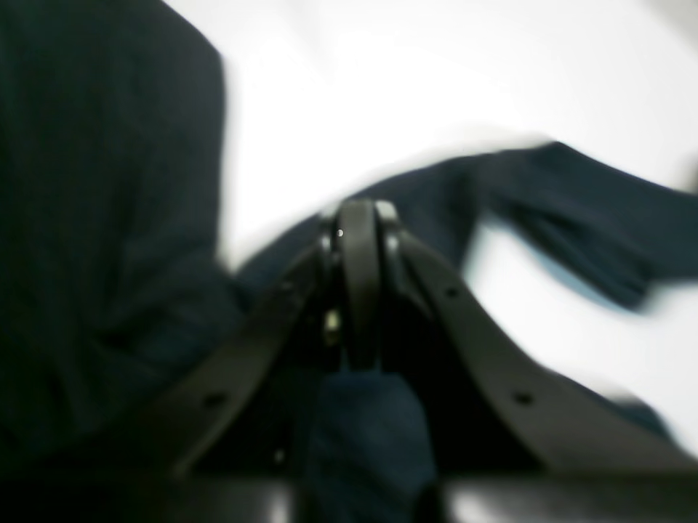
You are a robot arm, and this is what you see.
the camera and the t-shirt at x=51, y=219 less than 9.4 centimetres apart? Nope
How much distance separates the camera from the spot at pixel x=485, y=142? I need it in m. Depth: 0.222 metres.
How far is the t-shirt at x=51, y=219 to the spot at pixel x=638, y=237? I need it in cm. Roughly 29.6 centimetres in a straight line.
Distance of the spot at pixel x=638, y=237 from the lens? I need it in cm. Close to 21.7 centimetres.
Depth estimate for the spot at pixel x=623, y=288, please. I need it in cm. Looks like 20.5 centimetres.
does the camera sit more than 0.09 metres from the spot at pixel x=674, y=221 Yep
